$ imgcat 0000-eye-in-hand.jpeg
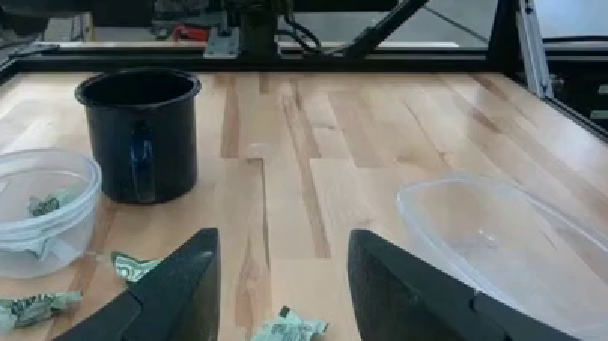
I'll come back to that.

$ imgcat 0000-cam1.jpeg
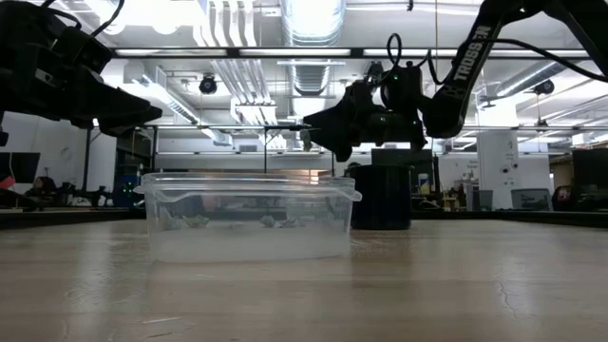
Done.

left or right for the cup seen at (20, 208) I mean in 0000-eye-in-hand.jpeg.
Left
